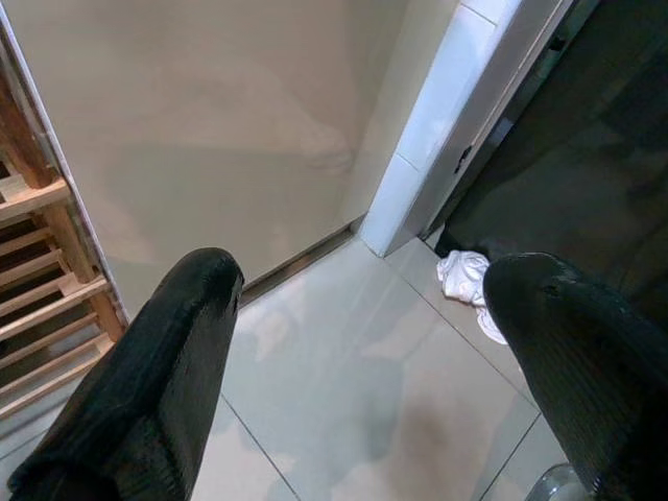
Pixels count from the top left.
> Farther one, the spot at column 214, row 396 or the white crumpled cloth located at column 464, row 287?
The white crumpled cloth located at column 464, row 287.
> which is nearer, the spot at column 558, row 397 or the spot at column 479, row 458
The spot at column 558, row 397.
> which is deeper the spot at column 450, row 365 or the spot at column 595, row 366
The spot at column 450, row 365.
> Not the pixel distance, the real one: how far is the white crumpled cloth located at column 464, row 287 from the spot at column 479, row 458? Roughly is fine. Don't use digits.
Three hundred seventy-one millimetres.
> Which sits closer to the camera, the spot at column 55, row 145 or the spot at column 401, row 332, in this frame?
The spot at column 55, row 145.
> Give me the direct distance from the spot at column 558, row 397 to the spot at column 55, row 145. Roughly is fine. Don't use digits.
Four hundred twenty-four millimetres.
